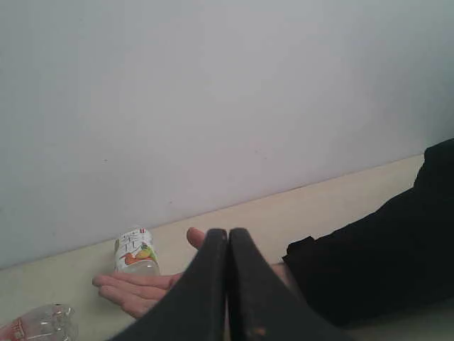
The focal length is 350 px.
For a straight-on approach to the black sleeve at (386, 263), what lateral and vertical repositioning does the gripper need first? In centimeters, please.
The offset is 14.7 centimeters right and 12.9 centimeters down.
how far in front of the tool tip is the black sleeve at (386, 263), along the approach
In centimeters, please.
About 16.1 centimeters.
